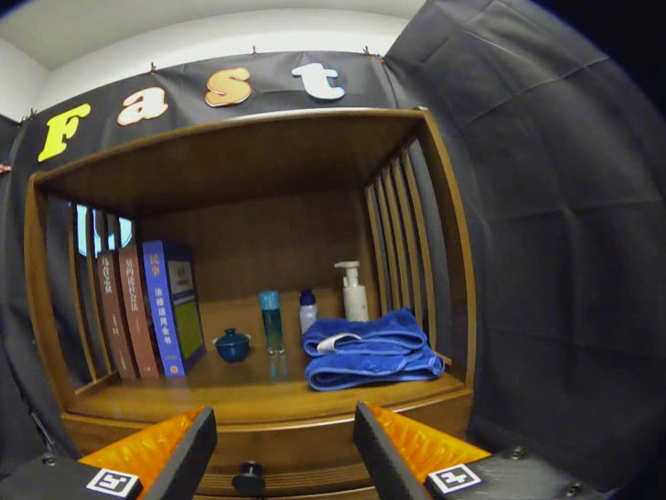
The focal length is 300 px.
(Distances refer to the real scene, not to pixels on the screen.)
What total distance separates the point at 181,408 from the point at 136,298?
0.782 ft

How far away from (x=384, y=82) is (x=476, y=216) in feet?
2.837

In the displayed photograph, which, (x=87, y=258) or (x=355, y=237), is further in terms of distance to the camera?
(x=355, y=237)

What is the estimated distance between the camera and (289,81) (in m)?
1.135

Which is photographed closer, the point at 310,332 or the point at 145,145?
the point at 145,145

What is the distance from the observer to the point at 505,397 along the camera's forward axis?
76.4 cm

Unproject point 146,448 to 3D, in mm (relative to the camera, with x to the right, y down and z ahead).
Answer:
(-67, 84, 71)

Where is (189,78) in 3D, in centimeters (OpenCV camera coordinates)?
(-59.8, -95.4, 105.7)

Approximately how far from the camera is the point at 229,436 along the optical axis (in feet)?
0.800

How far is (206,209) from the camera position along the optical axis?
63.1cm

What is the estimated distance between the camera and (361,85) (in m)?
1.196

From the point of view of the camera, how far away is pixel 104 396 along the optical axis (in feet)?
0.969

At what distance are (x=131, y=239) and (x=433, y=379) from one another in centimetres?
68.3

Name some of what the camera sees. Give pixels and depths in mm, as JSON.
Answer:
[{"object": "small bottle", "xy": [308, 309], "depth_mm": 536}, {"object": "pump bottle", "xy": [353, 291], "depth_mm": 558}, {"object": "dark round knob", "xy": [247, 478], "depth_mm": 222}, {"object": "wooden countertop", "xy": [240, 396], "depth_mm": 340}, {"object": "small blue lidded cup", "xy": [231, 345], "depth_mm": 490}, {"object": "teal bottle", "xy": [271, 321], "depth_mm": 524}]

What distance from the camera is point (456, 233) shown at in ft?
1.048

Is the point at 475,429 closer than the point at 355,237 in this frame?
No

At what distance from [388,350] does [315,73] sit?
53.78 inches

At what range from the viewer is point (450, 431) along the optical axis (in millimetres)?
277
